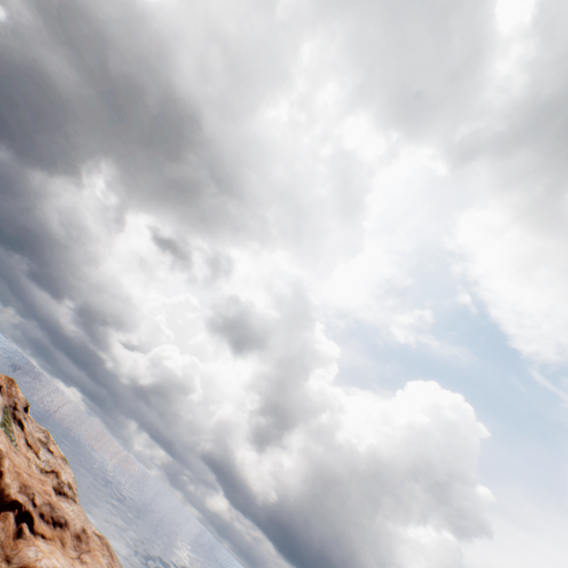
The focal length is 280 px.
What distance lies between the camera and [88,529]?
37.2m

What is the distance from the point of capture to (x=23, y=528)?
29266 millimetres

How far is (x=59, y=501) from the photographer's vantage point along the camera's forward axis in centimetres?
3638

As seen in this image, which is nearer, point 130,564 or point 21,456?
point 21,456

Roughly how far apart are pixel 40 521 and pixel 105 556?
1172 centimetres

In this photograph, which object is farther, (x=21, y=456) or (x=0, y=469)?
(x=21, y=456)

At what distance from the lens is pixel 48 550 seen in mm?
30172

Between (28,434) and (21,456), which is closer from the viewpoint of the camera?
(21,456)

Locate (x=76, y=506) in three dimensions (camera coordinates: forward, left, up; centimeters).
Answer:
(4353, 3176, -3408)

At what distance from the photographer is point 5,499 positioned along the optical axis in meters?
28.9

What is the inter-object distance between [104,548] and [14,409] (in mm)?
23299

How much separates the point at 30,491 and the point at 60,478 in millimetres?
14858

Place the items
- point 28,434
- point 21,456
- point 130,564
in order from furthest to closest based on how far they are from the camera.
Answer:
point 130,564 > point 28,434 > point 21,456

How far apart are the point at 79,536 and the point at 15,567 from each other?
34.4 ft

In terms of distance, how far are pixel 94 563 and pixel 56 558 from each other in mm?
7131

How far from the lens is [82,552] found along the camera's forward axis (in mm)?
34531

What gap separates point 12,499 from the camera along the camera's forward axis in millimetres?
29312

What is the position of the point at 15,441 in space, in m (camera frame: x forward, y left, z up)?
(38.91, 36.78, -21.58)

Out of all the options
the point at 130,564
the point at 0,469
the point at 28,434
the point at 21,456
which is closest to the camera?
the point at 0,469

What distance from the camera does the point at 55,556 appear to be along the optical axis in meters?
30.3

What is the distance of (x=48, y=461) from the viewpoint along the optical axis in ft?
144

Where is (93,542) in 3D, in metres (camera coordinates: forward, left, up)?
(37.00, 24.80, -33.70)

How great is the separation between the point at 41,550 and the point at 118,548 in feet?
236
